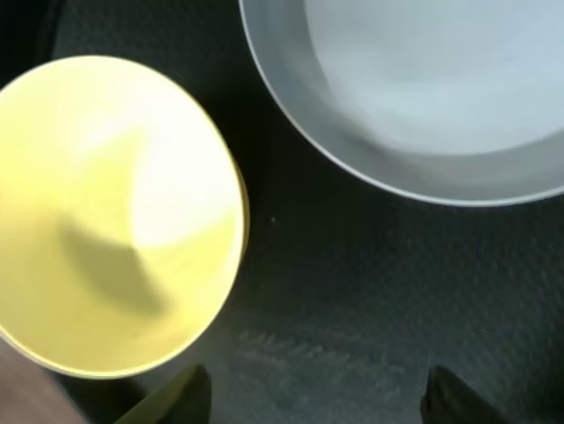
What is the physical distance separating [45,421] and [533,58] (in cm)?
28.8

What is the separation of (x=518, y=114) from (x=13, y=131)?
0.202 meters

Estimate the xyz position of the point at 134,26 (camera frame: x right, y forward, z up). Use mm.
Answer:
(-69, 222, 88)

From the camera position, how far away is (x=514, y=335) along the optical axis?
183 millimetres

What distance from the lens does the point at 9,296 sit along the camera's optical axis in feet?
0.622

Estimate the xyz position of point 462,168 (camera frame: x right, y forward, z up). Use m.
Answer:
(0.075, 0.184, 0.018)

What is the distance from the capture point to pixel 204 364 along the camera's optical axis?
21.6 cm

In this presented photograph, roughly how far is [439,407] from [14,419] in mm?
248

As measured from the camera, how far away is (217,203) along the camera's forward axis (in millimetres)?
209

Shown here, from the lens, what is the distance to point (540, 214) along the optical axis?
0.180 meters

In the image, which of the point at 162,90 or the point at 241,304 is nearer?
the point at 162,90

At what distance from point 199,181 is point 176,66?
0.055 m

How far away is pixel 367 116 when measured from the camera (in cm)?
19.4

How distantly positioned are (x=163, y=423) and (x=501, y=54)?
18.2 cm

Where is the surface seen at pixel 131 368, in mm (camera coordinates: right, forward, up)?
(-55, 170, -57)

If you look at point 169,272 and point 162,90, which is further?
point 169,272

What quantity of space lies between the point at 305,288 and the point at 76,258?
0.354ft

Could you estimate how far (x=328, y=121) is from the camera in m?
0.192

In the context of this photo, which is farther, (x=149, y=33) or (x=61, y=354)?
(x=149, y=33)

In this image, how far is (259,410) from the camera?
0.210 meters

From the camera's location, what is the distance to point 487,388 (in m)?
0.186
